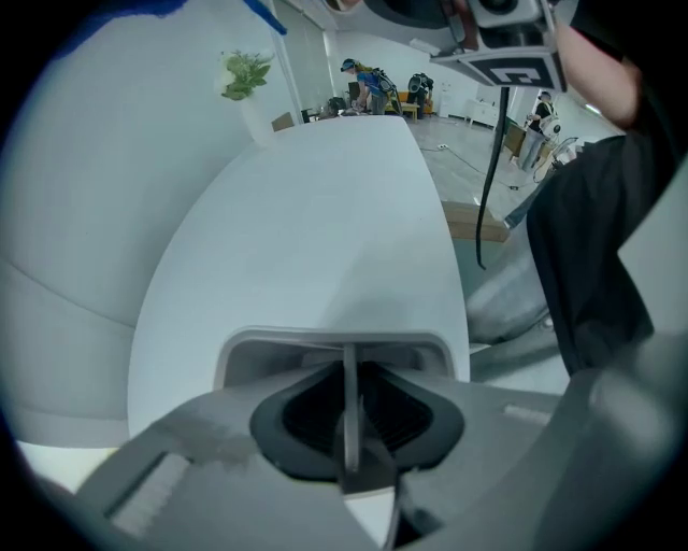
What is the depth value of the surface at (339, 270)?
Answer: 7.4 inches.
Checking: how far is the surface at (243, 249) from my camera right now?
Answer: 9.1 inches.
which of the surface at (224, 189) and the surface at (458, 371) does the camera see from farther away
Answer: The surface at (224, 189).
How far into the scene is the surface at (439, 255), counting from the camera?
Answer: 7.0 inches.
